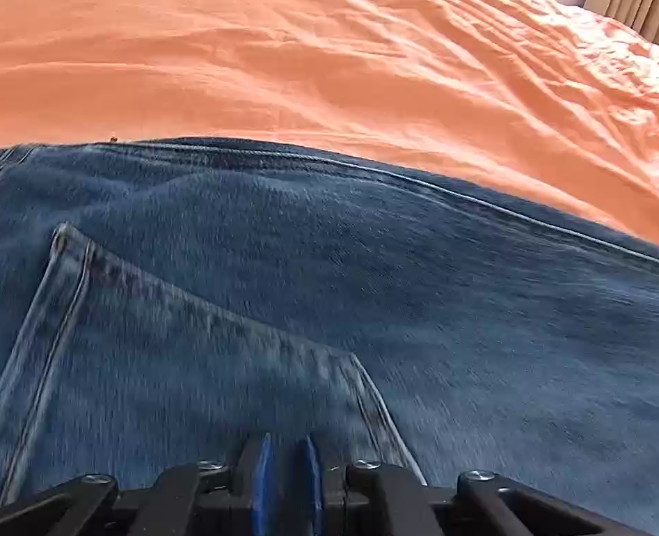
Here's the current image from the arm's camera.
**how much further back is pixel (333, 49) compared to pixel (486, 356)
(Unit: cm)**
Pixel (333, 49) sits 19.6 centimetres further back.

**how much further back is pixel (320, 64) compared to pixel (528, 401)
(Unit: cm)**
Pixel (320, 64) sits 18.8 centimetres further back.

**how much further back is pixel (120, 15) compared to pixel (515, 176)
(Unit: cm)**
Pixel (120, 15) sits 6.7 centimetres further back.

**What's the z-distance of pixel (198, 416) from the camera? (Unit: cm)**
Close to 14.9 centimetres.

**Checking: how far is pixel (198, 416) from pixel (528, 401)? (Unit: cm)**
About 13.1 centimetres apart.

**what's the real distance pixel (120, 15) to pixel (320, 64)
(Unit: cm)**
Looks like 18.5 centimetres.

